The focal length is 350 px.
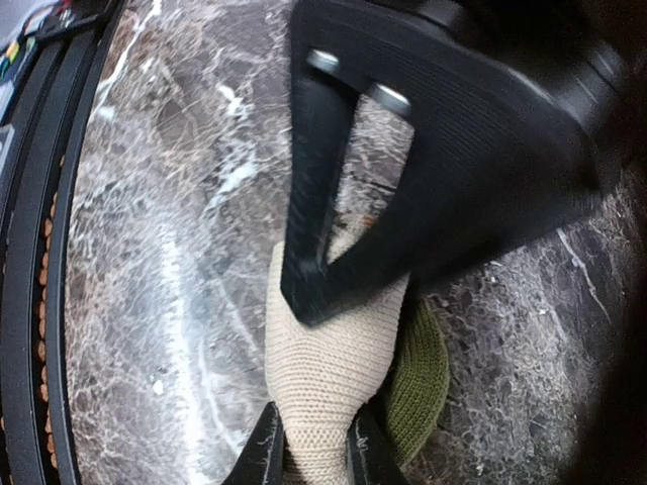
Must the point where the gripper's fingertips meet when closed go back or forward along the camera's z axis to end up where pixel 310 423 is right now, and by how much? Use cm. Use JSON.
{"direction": "back", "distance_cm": 2.0}

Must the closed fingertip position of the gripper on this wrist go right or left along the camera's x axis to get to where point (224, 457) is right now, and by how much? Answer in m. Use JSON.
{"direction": "left", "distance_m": 0.031}

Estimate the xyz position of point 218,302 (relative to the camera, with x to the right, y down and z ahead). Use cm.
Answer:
(-3.5, 2.2, 12.2)

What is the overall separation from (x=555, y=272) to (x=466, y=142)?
5.25 inches

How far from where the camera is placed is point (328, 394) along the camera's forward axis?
76 millimetres

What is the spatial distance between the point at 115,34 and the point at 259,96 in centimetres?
14.0

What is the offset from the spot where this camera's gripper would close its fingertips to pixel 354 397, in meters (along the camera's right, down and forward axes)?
(0.009, -0.014, -0.015)

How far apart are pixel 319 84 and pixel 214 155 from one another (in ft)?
0.30

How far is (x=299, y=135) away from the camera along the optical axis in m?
0.08

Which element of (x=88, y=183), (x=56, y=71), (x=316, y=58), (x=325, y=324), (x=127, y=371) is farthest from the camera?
(x=56, y=71)

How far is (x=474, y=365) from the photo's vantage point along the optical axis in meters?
0.12

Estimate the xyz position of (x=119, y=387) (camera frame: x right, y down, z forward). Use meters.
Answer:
(-0.072, 0.053, 0.106)

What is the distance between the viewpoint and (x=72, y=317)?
11.5 centimetres

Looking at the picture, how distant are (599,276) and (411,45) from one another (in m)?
0.17

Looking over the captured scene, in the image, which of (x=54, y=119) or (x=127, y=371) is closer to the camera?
(x=127, y=371)

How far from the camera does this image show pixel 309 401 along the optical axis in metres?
0.08

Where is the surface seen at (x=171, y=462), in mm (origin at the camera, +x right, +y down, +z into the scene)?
(-50, 77, 97)

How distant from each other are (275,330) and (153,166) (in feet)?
0.33

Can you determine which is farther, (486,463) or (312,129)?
(486,463)

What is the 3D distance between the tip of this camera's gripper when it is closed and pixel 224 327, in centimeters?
4.6

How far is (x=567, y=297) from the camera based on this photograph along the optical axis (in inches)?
5.04

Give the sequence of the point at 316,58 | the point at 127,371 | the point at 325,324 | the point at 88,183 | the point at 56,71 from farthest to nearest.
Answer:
1. the point at 56,71
2. the point at 88,183
3. the point at 127,371
4. the point at 325,324
5. the point at 316,58

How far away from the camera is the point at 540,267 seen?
0.13 m

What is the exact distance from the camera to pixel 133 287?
0.399ft

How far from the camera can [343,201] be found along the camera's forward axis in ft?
0.46

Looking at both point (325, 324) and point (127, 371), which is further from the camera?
point (127, 371)

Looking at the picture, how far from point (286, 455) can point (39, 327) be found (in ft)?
0.39
